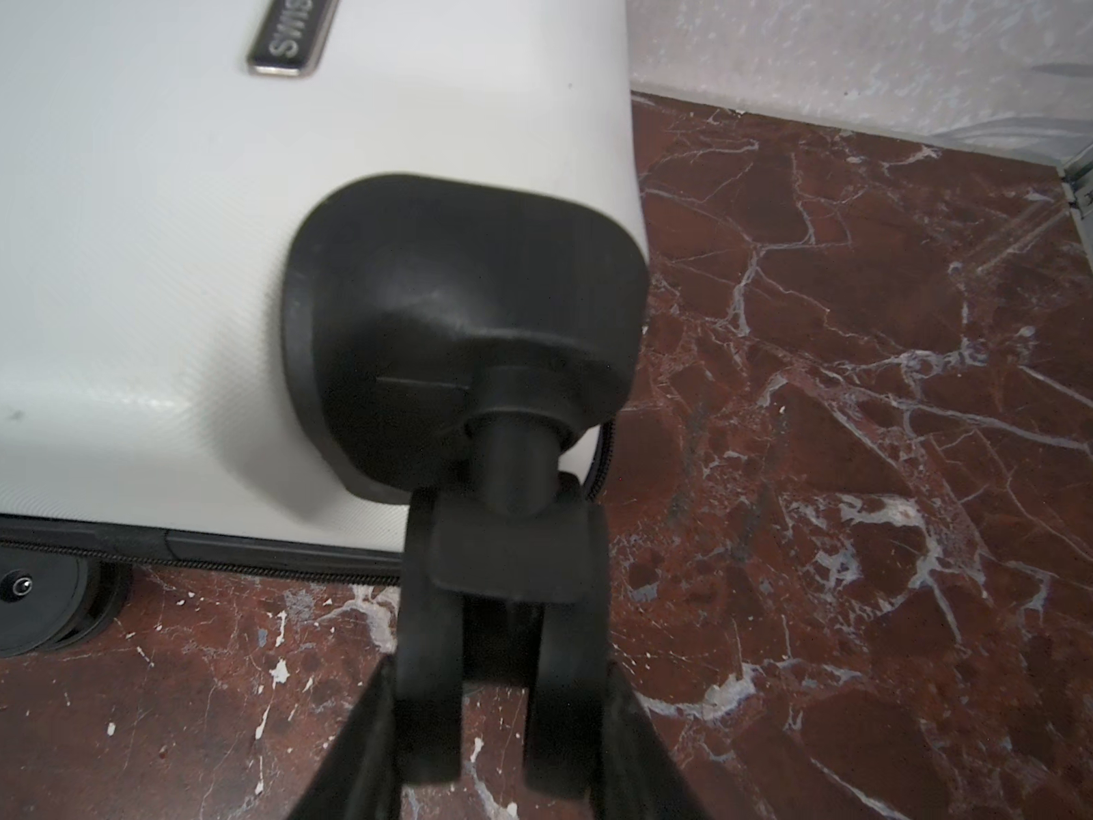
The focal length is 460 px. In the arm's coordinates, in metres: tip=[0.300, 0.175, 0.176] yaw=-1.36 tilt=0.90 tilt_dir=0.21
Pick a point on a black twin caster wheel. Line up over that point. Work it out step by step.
Black twin caster wheel: pixel (563, 660)
Going straight down, the gripper lands at: (484, 678)
Offset right in the picture ≈ 0.012 m
Offset up in the picture ≈ 0.004 m
Picture right, in the arm's axes = (cos(yaw), sin(yaw)) = (cos(-1.36), sin(-1.36)) = (0.209, -0.978)
Picture up, in the arm's axes = (-sin(yaw), cos(yaw)) = (0.978, 0.209)
Move = offset right * picture right + offset up * picture up = 0.012 * (0.209, -0.978) + 0.004 * (0.978, 0.209) = (0.006, -0.011) m
Goal = tip + move = (0.300, 0.175) + (0.006, -0.011) = (0.306, 0.164) m
Length of the move = sqrt(0.006^2 + (-0.011)^2) = 0.013 m
Lined up to begin with (within 0.02 m)? 0.013 < 0.02, so yes
